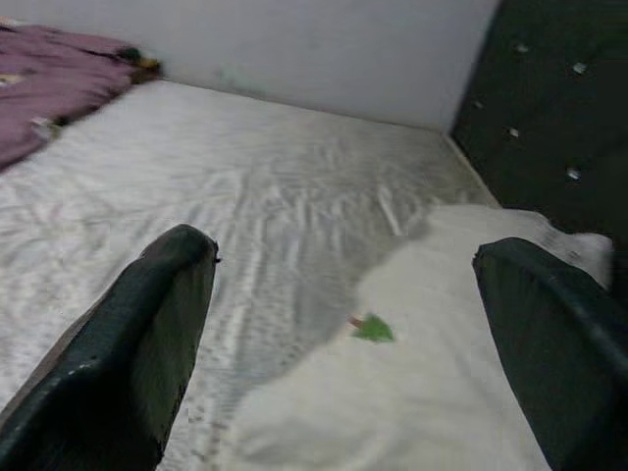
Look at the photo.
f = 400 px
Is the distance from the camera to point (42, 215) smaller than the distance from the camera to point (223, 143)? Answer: yep
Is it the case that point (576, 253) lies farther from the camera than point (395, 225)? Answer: nope
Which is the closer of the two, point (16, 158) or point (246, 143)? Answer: point (16, 158)
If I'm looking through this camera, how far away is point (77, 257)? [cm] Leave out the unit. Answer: 61.0
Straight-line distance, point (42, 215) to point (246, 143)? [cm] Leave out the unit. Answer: 51.7
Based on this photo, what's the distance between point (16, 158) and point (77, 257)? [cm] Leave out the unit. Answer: 35.2
